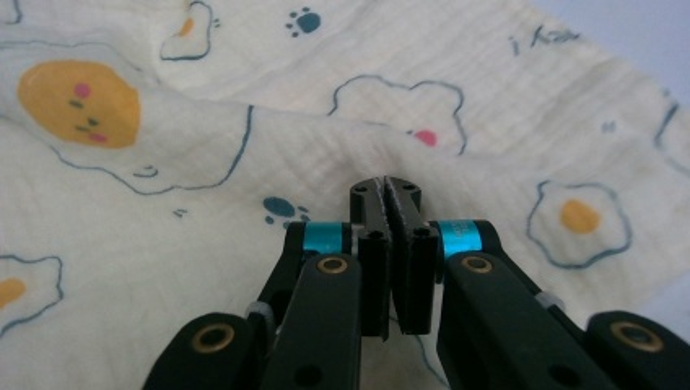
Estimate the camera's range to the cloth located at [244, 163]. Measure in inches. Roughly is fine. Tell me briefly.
Close to 5 in.

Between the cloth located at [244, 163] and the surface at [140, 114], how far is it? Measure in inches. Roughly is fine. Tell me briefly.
That's roughly 2 in.

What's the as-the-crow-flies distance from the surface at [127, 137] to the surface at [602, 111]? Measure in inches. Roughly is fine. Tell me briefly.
About 7 in, straight-line.

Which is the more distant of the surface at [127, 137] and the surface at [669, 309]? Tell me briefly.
Looks like the surface at [127, 137].

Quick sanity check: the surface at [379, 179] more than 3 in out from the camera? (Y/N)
Y

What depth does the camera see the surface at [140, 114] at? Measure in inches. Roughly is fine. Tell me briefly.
That's 5 in.

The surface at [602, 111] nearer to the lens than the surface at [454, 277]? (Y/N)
N

